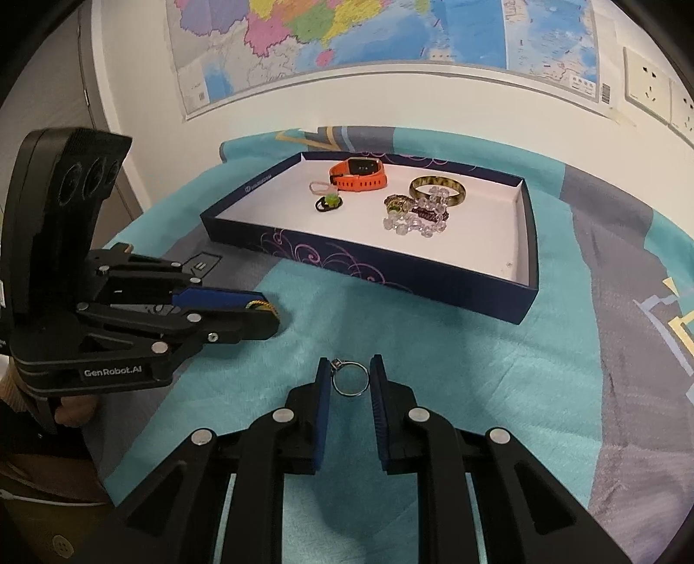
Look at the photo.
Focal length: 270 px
Checking the spot at [405, 264] against the spot at [526, 157], the one with less depth is the spot at [405, 264].
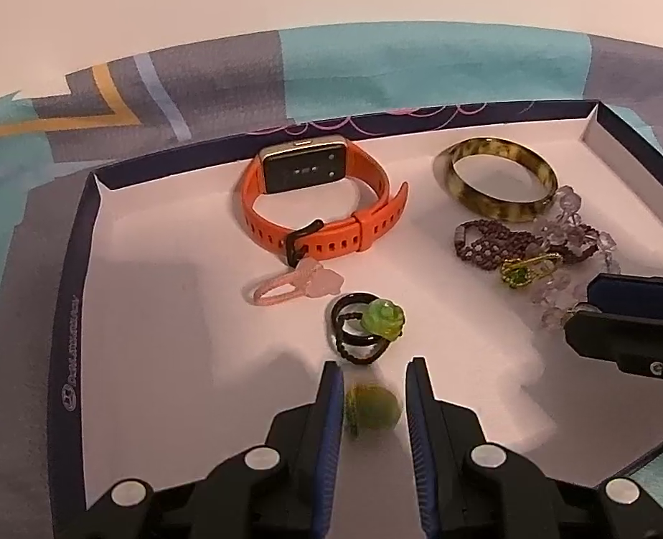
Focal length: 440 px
Checking the spot at [588, 505] against the spot at [168, 402], the one with less depth is the spot at [588, 505].
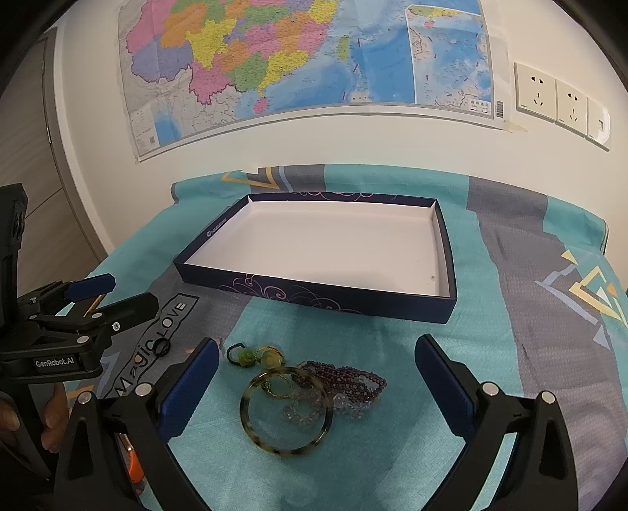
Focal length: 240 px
Checking the spot at [161, 238] against the spot at [190, 207], the one with less depth is the spot at [161, 238].
